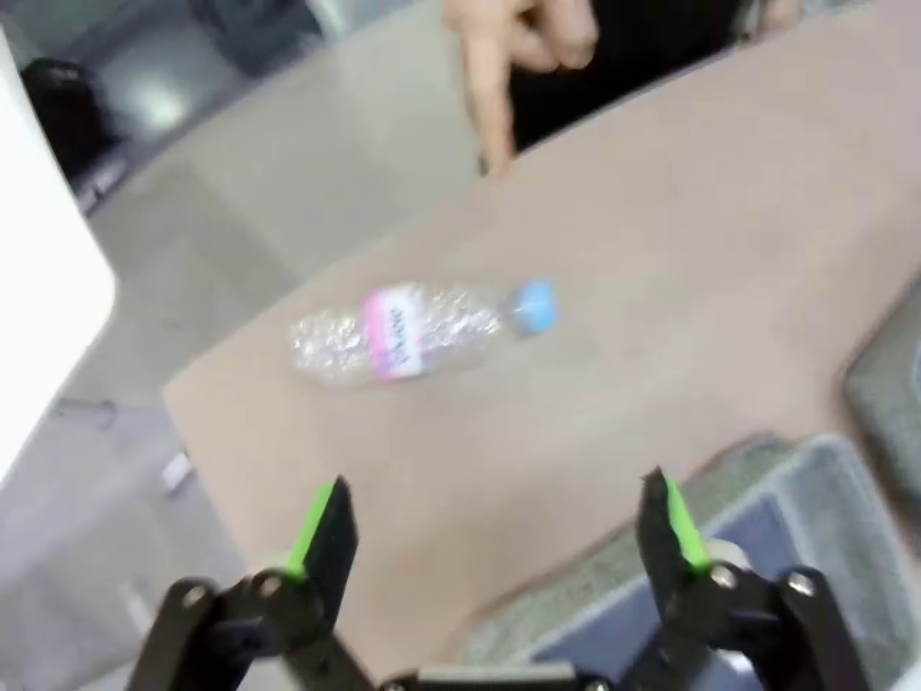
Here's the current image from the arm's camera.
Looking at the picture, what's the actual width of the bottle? ~5.7 cm
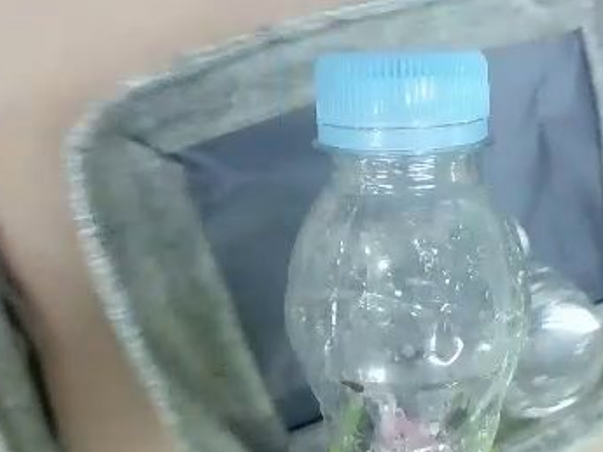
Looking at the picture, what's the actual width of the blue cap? ~1.5 cm
